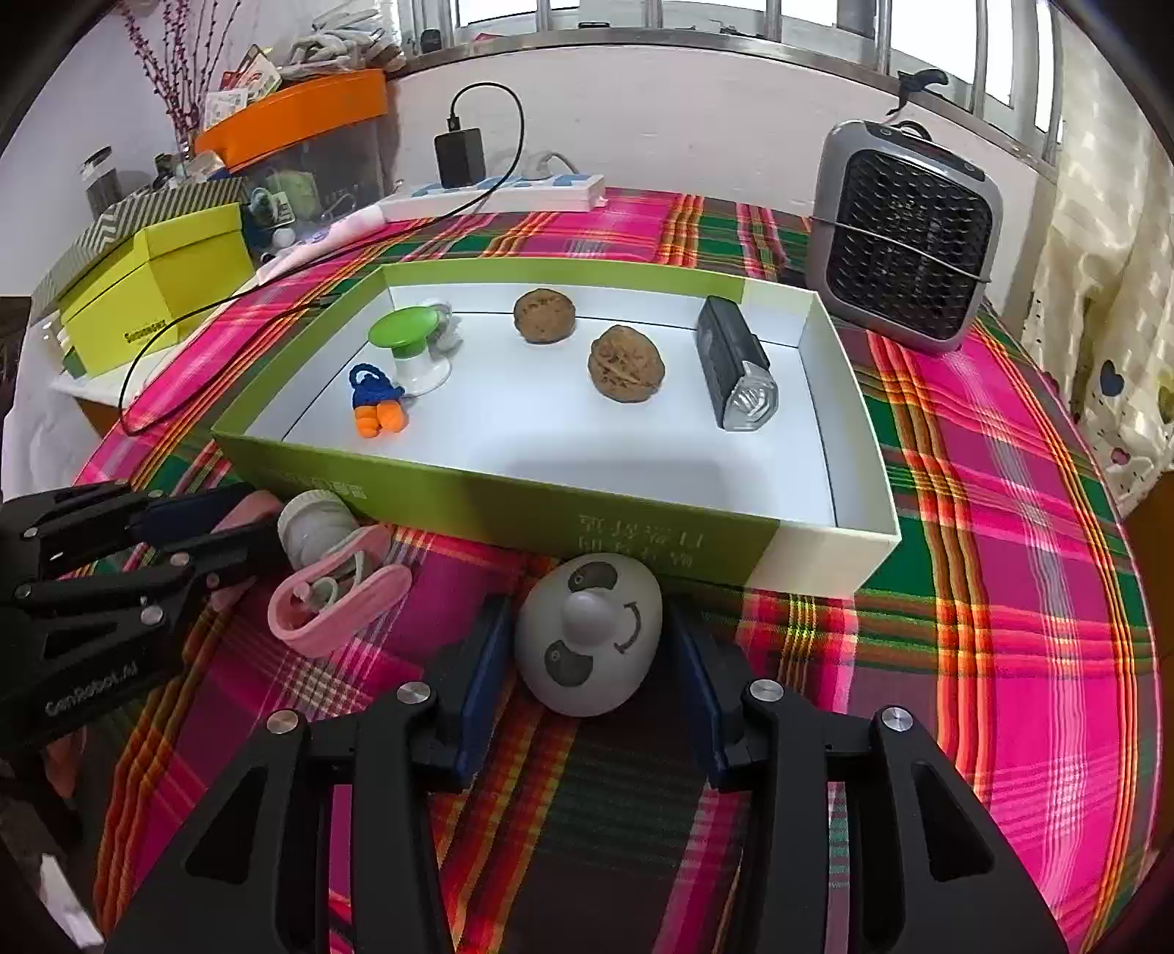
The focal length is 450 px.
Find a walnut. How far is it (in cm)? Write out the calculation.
Pixel: (625, 365)
Endpoints: (600, 336), (650, 395)
Span in the image = sqrt((650 - 600)^2 + (395 - 336)^2) = 77 px
Actual span ≈ 3.0 cm
Distance = focal length * actual span / span in the image = 450 * 3.0 / 77 = 17.5 cm
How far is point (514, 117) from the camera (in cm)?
43.0
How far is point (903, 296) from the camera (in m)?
0.193
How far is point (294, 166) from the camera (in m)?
0.354
